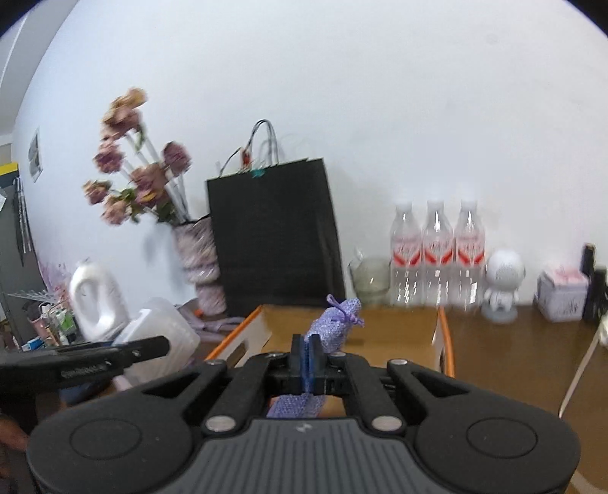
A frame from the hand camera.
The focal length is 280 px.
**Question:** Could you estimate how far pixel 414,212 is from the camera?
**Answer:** 52.0 centimetres

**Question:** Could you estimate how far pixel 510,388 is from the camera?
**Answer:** 30.0 centimetres

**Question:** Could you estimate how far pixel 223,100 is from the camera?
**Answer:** 57.5 centimetres

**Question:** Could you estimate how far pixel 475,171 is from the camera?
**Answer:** 44.3 centimetres

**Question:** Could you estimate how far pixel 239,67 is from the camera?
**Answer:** 52.7 centimetres

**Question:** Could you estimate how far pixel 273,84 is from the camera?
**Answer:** 52.1 centimetres

